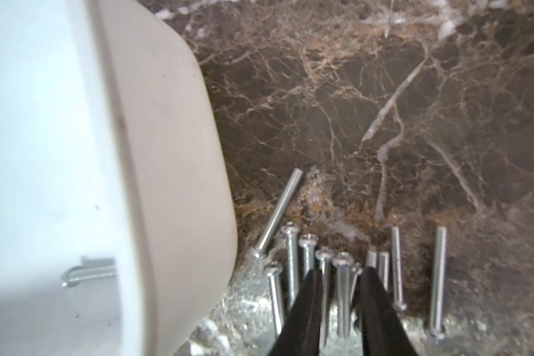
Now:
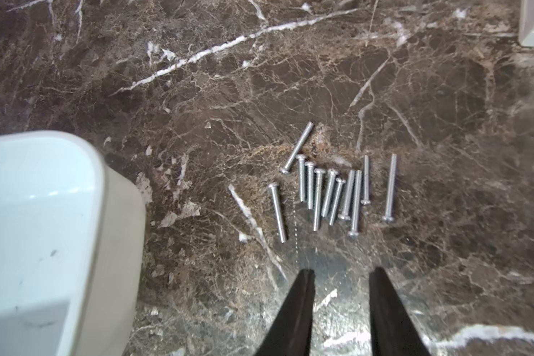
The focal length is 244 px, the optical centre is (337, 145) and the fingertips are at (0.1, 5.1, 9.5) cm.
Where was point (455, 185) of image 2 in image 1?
out of view
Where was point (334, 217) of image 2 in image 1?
[348, 325]
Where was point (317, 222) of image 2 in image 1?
[324, 335]
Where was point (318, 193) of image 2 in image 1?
[322, 288]
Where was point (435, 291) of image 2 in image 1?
out of view
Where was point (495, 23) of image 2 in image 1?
out of view
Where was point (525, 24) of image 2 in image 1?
out of view
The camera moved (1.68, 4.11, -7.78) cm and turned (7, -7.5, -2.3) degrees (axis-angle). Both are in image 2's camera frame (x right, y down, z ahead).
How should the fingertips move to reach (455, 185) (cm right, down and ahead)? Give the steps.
In image 1: out of view, so can't triangulate
Estimated depth ≈ 16.2 cm
Right of the camera ≈ 7.9 cm
Down from the camera ≈ 2.4 cm
From the fingertips = (right, down, depth) - fingertips = (7.9, 2.4, 16.2) - (0.1, 5.1, 9.5) = (7.8, -2.7, 6.7) cm
Between the fingers? no
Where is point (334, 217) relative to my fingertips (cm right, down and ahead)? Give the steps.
In image 1: (348, 325)
Lens distortion: small
Corrected for the turn = (348, 325) rotated by (-7, 7.5, 2.3) degrees = (375, 380)
Disparity in y = 380 - 217 = 163 px
Pixels from centre = 380 - 145 = 235 px
Depth = (focal length × move down - pixels from centre × move ahead) / disparity = (244 × 4.11 - 235 × (-7.78)) / 163 = (1002.84 - (-1828.3)) / 163 = 2831.14 / 163 = 17.4 cm
Right of the camera ≈ -0.2 cm
Down from the camera ≈ 4.8 cm
From the fingertips = (right, down, depth) - fingertips = (-0.2, 4.8, 17.4) - (0.1, 5.1, 9.5) = (-0.3, -0.3, 7.9) cm
Between the fingers? no
